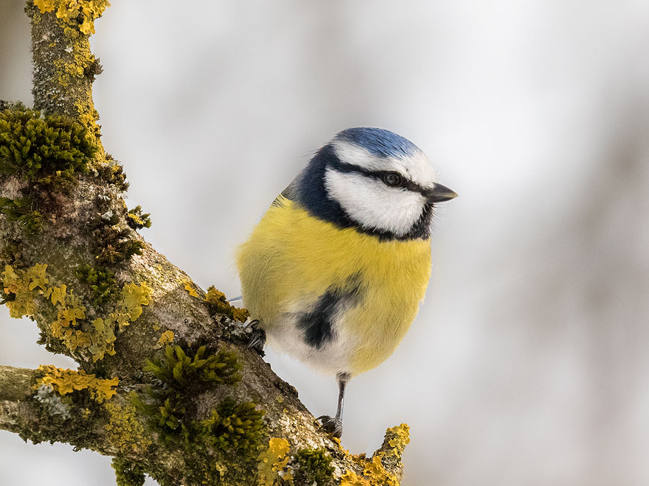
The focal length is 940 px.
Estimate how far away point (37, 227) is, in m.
0.18
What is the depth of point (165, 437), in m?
0.17
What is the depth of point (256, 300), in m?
0.23
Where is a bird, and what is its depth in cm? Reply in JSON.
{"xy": [342, 257], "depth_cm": 22.1}
